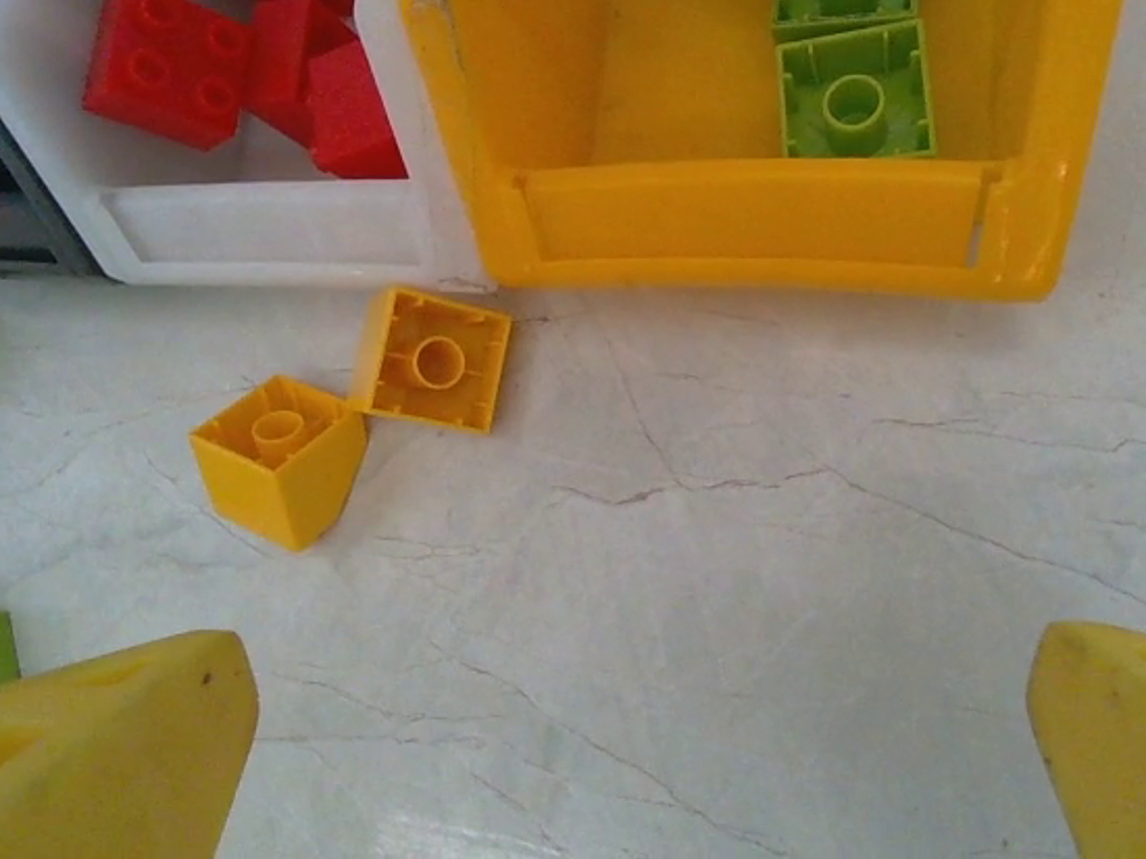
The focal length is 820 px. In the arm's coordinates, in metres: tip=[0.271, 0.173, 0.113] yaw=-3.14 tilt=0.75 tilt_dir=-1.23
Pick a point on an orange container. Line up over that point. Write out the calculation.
Orange container: at (596, 57)
Where the gripper would land: (769, 612)
Error right in the image ≈ -0.036 m
Error up in the image ≈ 0.141 m
Image right, in the arm's axes = (cos(yaw), sin(yaw)) = (cos(-3.14), sin(-3.14)) = (-1.000, -0.002)
Image up, in the arm's axes = (-sin(yaw), cos(yaw)) = (0.002, -1.000)
Move = error right * image right + error up * image up = -0.036 * (-1.000, -0.002) + 0.141 * (0.002, -1.000) = (0.036, -0.141) m
New position = tip + move = (0.271, 0.173) + (0.036, -0.141) = (0.307, 0.032) m
Distance to move = sqrt(0.036^2 + (-0.141)^2) = 0.146 m
Lined up to begin with (within 0.02 m)? 0.146 >= 0.02, so no
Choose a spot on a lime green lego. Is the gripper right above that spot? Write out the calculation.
Lime green lego: at (855, 88)
Where the gripper would land: (769, 612)
Error right in the image ≈ 0.028 m
Error up in the image ≈ 0.112 m
Image right, in the arm's axes = (cos(yaw), sin(yaw)) = (cos(-3.14), sin(-3.14)) = (-1.000, -0.002)
Image up, in the arm's axes = (-sin(yaw), cos(yaw)) = (0.002, -1.000)
Move = error right * image right + error up * image up = 0.028 * (-1.000, -0.002) + 0.112 * (0.002, -1.000) = (-0.028, -0.112) m
New position = tip + move = (0.271, 0.173) + (-0.028, -0.112) = (0.243, 0.061) m
Distance to move = sqrt((-0.028)^2 + (-0.112)^2) = 0.115 m
Lined up (within 0.02 m)? 0.115 >= 0.02, so no
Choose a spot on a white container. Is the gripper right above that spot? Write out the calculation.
White container: at (244, 213)
Where the gripper would land: (769, 612)
Error right in the image ≈ -0.119 m
Error up in the image ≈ 0.096 m
Image right, in the arm's axes = (cos(yaw), sin(yaw)) = (cos(-3.14), sin(-3.14)) = (-1.000, -0.002)
Image up, in the arm's axes = (-sin(yaw), cos(yaw)) = (0.002, -1.000)
Move = error right * image right + error up * image up = -0.119 * (-1.000, -0.002) + 0.096 * (0.002, -1.000) = (0.119, -0.096) m
New position = tip + move = (0.271, 0.173) + (0.119, -0.096) = (0.390, 0.077) m
Distance to move = sqrt(0.119^2 + (-0.096)^2) = 0.153 m
Lined up (within 0.02 m)? 0.153 >= 0.02, so no
